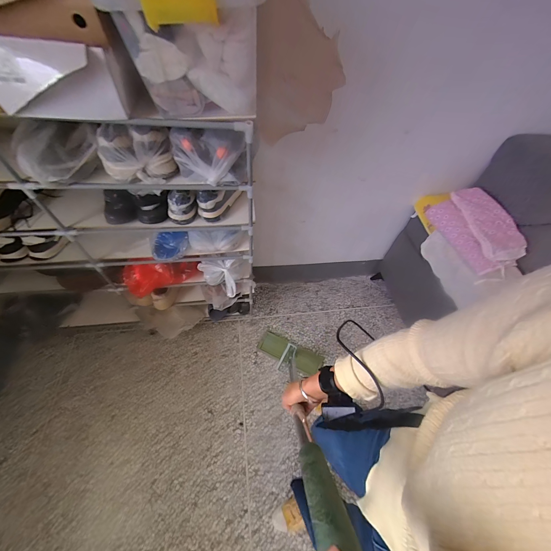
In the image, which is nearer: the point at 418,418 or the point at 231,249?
the point at 418,418

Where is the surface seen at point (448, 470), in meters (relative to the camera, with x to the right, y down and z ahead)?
(0.136, 0.154, 0.194)

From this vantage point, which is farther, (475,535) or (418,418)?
(418,418)

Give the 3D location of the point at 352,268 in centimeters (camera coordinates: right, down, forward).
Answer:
(50.5, -4.6, 162.2)

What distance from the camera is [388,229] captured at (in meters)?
1.351

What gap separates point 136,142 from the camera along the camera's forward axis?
1.836 feet

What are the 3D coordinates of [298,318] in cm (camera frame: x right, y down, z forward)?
(14.2, 26.5, 153.1)

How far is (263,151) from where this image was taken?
3.064 ft

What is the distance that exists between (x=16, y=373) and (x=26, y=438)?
0.357 metres

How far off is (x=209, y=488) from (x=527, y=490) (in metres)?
1.244

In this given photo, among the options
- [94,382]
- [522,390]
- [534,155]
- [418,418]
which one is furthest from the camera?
[94,382]

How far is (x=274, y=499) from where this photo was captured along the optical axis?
1.038 meters

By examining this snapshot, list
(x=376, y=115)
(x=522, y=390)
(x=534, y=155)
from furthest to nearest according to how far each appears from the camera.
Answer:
1. (x=534, y=155)
2. (x=376, y=115)
3. (x=522, y=390)

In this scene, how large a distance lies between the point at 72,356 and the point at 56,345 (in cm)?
10.7

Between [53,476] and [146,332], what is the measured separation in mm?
652

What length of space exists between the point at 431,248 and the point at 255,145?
89.4cm

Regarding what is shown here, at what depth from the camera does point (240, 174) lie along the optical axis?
61.4cm

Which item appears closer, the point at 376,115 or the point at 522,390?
the point at 522,390

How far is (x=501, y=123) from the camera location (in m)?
0.922

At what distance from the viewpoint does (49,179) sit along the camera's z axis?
0.552 m

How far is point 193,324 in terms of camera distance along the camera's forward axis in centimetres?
128.8

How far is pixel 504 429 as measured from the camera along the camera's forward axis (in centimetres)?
17.0

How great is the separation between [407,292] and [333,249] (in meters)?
0.667
